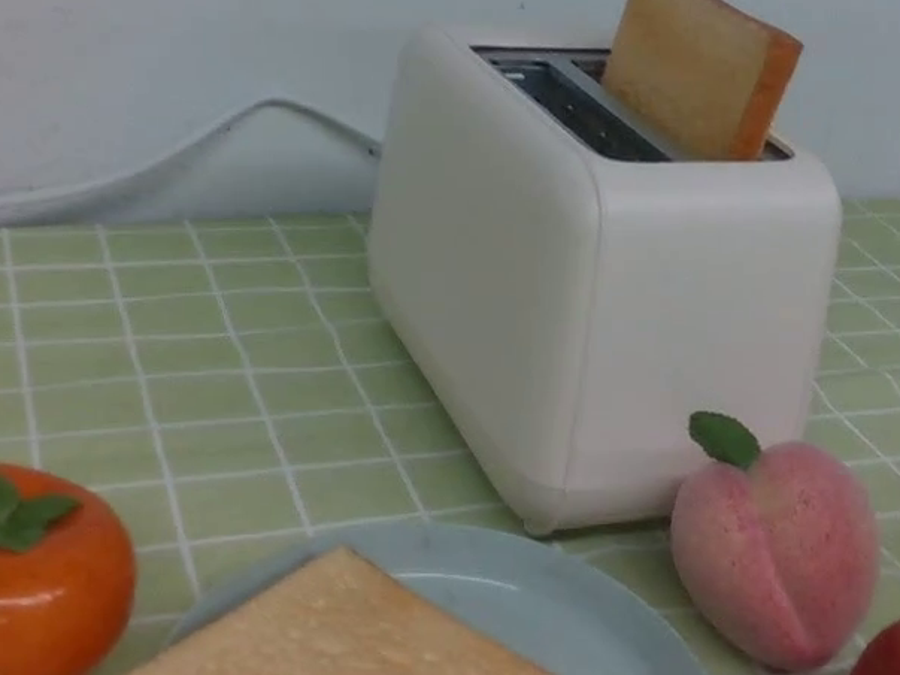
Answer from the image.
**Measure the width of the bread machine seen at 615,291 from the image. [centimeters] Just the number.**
16.6

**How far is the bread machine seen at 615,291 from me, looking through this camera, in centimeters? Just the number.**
49.9

